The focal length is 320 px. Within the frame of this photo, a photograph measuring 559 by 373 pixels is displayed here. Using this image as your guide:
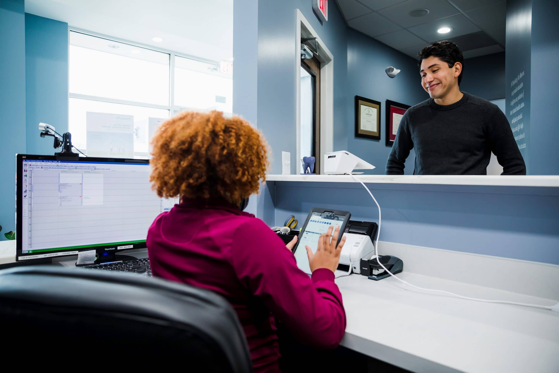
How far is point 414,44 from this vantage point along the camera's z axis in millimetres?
4219

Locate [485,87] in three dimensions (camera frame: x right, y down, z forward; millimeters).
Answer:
(3051, -1468, 4699)

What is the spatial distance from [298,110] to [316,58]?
1.08 meters

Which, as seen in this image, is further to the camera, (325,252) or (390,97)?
(390,97)

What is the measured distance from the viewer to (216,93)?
583 cm

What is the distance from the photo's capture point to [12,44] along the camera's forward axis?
329 centimetres

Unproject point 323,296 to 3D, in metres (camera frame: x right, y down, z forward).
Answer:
(0.10, 0.25, 0.73)

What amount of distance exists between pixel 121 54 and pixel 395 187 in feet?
16.3

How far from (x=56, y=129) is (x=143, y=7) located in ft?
5.90

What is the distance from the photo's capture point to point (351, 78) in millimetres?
3578

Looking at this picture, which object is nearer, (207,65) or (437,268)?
(437,268)

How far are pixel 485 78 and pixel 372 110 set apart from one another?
220 cm

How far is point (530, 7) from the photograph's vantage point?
2391 mm

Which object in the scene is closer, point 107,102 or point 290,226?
point 290,226

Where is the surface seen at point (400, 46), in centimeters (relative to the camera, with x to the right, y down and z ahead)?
(164, -190, 430)

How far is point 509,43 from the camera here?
2998mm

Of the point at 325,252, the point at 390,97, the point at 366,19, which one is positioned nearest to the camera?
the point at 325,252

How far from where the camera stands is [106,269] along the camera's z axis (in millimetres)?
1102

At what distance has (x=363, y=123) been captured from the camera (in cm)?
373

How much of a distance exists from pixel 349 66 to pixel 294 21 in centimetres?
179

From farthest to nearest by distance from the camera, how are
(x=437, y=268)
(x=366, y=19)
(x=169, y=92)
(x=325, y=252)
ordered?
(x=169, y=92) → (x=366, y=19) → (x=437, y=268) → (x=325, y=252)

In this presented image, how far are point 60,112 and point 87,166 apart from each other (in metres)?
3.49

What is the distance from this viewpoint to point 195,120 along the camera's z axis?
695 millimetres
